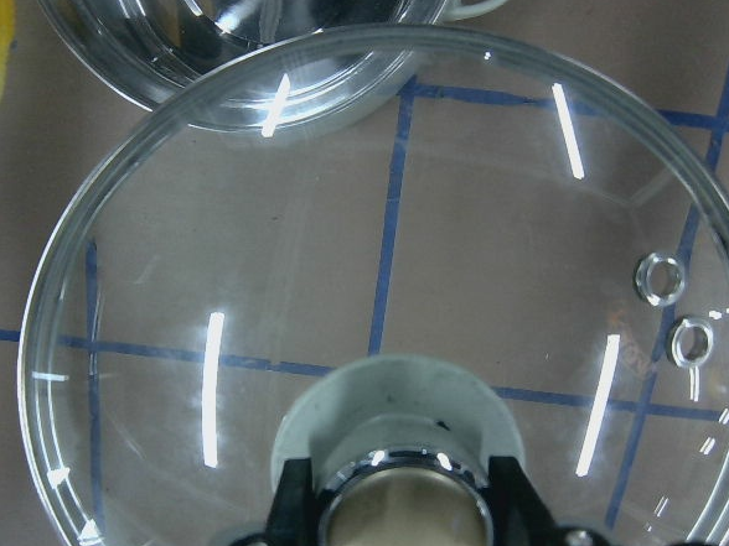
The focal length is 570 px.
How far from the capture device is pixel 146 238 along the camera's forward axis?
1.549ft

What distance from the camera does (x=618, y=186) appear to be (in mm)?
449

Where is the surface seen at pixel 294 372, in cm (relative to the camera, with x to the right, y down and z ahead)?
(-6.1, 8.6, 49.8)

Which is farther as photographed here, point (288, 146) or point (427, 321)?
point (427, 321)

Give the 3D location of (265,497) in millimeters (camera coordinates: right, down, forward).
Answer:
(-88, 202, 512)

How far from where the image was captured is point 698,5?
0.414 meters

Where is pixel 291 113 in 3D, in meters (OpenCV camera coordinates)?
(-0.044, -0.097, 0.349)

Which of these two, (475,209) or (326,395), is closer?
(326,395)

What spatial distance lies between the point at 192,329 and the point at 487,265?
0.836 ft

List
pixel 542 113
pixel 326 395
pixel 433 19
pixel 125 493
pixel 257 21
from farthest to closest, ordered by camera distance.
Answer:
1. pixel 125 493
2. pixel 542 113
3. pixel 257 21
4. pixel 433 19
5. pixel 326 395

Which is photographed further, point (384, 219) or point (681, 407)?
point (681, 407)

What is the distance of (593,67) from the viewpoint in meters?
0.427

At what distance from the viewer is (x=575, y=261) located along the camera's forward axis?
0.465m

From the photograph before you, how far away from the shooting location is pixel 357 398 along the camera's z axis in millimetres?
166

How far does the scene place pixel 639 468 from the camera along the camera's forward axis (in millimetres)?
508

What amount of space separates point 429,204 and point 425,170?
28 millimetres

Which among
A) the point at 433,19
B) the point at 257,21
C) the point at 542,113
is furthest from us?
the point at 542,113

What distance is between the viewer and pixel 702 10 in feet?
1.360

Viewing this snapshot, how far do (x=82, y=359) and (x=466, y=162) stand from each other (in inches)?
14.45

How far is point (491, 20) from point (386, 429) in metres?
0.363

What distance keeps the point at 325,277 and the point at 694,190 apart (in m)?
0.313

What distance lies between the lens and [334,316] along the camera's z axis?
48.4 cm

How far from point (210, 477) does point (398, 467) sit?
42.3 cm
